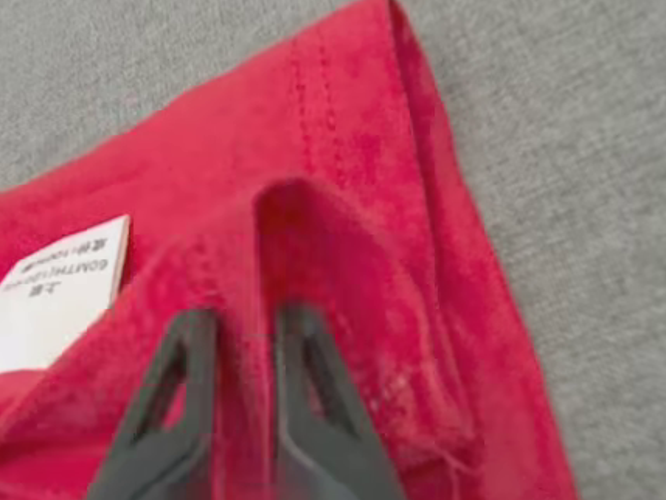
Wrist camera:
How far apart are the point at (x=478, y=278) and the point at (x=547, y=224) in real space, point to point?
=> Approx. 0.6 inches
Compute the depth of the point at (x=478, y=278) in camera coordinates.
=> Approx. 4.7 inches
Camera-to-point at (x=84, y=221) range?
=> Approx. 5.5 inches
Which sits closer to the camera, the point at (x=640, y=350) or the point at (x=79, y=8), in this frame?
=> The point at (x=640, y=350)
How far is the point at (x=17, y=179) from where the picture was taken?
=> Approx. 7.9 inches
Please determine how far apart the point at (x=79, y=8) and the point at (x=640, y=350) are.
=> Approx. 7.4 inches
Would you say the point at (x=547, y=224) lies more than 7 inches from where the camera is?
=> No
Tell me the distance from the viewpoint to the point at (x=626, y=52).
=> Approx. 5.1 inches
